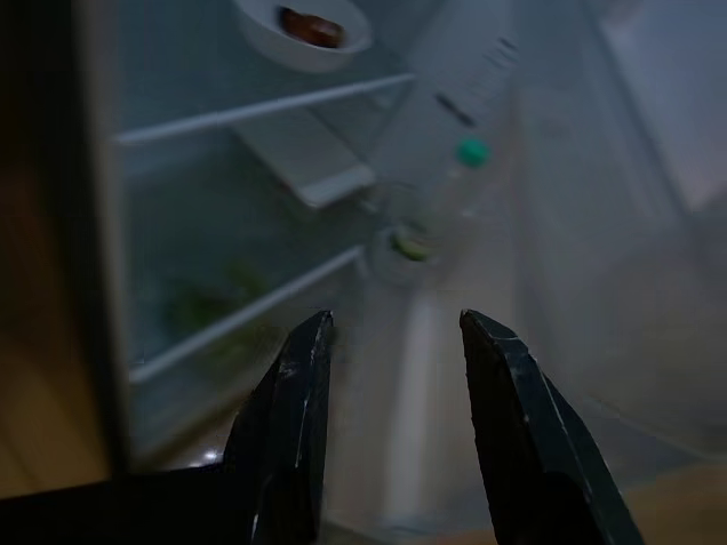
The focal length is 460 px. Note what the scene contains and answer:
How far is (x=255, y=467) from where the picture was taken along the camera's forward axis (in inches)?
2.69

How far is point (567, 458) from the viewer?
0.222 ft

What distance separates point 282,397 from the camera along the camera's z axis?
7.8 cm

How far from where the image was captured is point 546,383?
82 millimetres

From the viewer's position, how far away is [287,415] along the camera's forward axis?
0.245 ft

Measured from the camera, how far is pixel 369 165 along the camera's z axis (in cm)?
64.9

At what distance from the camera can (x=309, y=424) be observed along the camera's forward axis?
0.074 metres

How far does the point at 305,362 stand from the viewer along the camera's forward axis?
86 millimetres

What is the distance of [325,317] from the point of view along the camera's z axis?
0.105m
